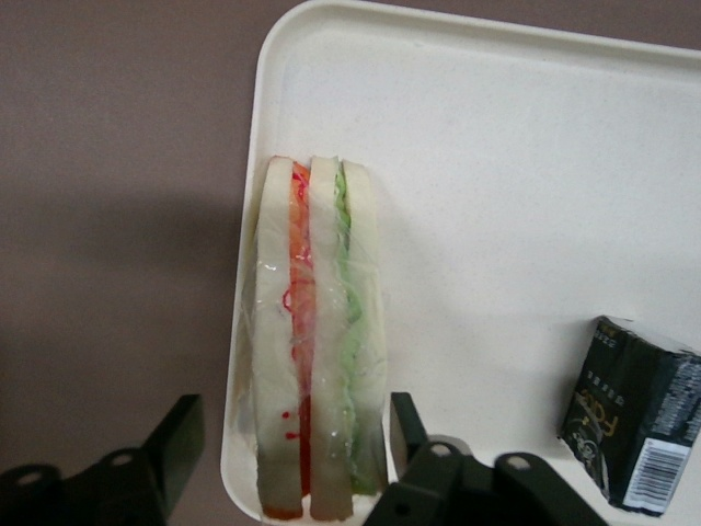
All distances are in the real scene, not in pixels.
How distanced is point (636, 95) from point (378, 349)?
0.180 m

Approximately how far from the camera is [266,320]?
0.142 metres

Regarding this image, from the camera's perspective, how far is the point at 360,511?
220mm

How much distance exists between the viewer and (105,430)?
0.779ft

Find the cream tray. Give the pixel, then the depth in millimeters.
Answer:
(493, 164), 211 millimeters

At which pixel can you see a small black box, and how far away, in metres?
[642,410], 0.176 metres

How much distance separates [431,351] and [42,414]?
8.61 inches

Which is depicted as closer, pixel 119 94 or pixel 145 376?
pixel 119 94

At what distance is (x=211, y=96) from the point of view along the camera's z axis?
0.685 feet

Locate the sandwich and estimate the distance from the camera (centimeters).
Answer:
(317,329), 14.5 centimeters

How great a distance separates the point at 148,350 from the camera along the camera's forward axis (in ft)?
0.754

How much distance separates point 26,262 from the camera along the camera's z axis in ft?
0.731

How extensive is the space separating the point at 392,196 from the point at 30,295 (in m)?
0.199

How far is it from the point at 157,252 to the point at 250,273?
3.39 inches

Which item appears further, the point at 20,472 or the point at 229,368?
the point at 229,368

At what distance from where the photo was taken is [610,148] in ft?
0.686

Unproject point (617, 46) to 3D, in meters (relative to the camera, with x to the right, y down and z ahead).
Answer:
(0.124, -0.104, 0.199)

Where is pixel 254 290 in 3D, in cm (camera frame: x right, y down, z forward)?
(-3.4, 0.8, 14.8)

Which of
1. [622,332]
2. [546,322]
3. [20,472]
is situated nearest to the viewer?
[20,472]

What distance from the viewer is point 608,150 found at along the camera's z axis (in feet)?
0.687
